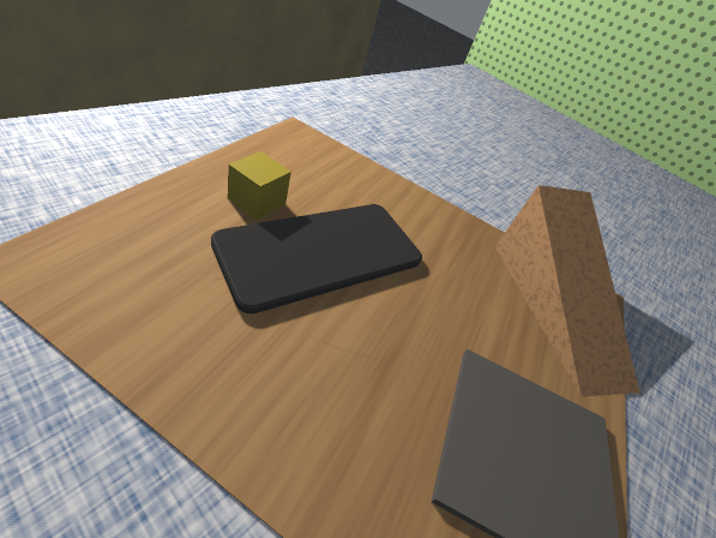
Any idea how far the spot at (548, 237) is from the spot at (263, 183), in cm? 20.9
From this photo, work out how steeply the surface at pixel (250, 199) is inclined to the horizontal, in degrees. 90
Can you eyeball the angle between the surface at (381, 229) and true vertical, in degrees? 90
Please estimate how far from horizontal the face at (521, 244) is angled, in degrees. 90
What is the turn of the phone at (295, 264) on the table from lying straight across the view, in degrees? 31
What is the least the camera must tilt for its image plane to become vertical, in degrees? 45
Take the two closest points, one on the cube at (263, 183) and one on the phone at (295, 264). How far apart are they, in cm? 1.0
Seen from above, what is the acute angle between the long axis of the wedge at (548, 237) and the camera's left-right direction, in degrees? 80
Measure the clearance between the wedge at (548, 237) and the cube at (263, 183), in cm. 18.4
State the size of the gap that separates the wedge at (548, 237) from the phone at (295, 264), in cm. 8.1
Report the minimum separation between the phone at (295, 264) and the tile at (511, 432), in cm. 7.2
